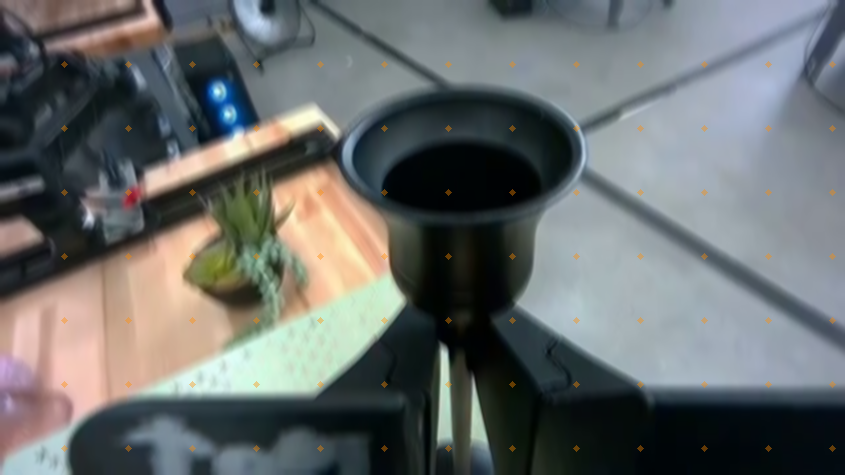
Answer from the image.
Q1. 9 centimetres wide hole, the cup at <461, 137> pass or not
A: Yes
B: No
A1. A

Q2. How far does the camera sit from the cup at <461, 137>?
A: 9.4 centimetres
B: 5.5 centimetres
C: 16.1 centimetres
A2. A

